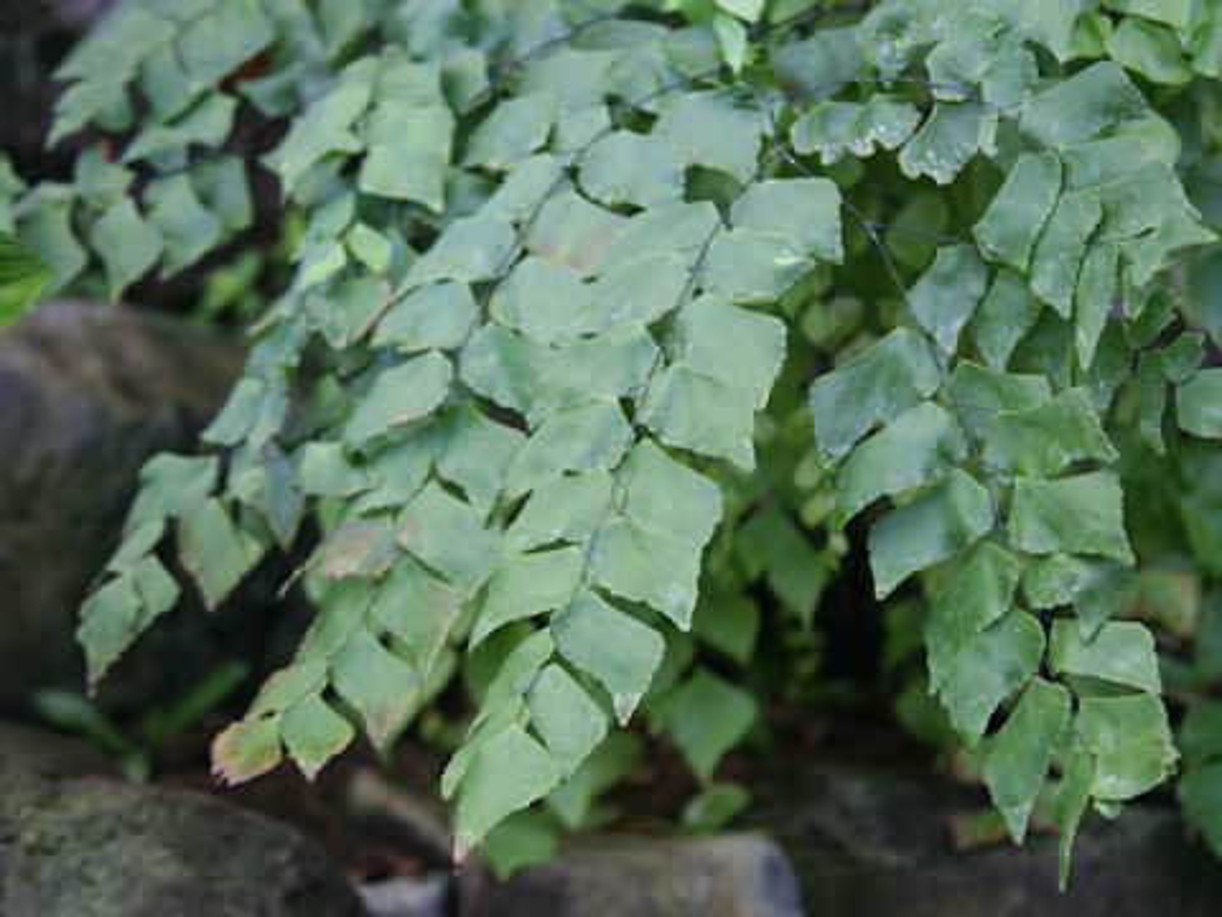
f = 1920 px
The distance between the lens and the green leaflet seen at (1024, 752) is 14 in.
